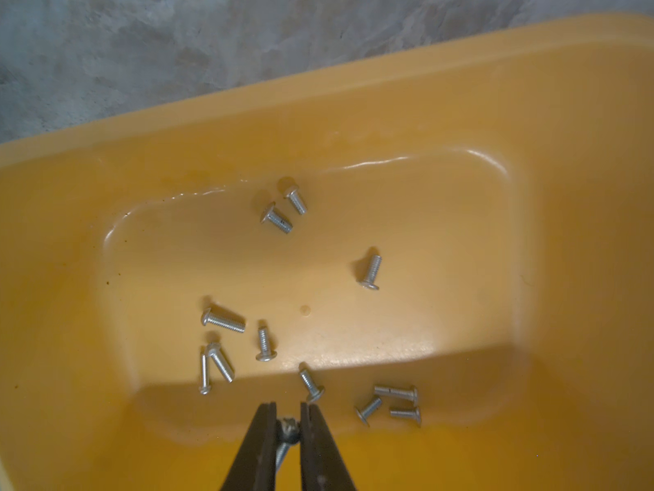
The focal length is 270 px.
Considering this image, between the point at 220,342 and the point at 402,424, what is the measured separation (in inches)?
4.24

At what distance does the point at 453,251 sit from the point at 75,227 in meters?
0.179

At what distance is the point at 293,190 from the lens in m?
0.129

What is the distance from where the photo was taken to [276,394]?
0.491 feet

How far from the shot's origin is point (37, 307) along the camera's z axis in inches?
3.99

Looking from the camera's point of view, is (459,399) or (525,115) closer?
(525,115)

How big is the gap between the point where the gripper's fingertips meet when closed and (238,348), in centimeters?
6.3

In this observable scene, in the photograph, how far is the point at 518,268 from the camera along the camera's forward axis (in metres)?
0.143

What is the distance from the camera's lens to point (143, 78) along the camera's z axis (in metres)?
0.123

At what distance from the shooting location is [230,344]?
14.3 centimetres

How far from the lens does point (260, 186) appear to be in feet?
0.424

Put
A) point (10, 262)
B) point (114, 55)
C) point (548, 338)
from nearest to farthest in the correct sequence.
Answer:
point (10, 262) → point (114, 55) → point (548, 338)

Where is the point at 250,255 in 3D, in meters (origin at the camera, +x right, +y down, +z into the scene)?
(-0.040, 0.005, 0.135)

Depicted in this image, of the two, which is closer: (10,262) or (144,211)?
(10,262)

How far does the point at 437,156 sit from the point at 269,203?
79mm

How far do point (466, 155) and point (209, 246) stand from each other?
126mm

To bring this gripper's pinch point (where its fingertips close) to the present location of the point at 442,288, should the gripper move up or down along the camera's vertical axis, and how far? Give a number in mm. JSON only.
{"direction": "up", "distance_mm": 33}

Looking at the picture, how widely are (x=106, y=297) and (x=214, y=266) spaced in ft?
0.205

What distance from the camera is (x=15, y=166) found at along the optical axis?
0.224 feet

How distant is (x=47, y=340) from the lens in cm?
10.5

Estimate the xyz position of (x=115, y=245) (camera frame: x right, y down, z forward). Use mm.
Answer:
(-111, 0, 130)

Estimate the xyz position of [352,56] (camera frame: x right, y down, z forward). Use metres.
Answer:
(0.010, -0.078, 0.126)

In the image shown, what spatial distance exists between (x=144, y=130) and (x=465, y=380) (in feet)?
0.573

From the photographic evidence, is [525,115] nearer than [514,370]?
Yes

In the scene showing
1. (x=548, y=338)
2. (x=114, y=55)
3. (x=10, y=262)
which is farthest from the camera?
(x=548, y=338)

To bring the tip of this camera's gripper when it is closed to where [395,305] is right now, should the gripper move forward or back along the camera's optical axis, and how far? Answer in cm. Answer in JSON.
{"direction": "forward", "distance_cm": 5.1}

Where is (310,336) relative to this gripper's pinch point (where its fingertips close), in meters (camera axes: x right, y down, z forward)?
(0.002, -0.008, 0.052)
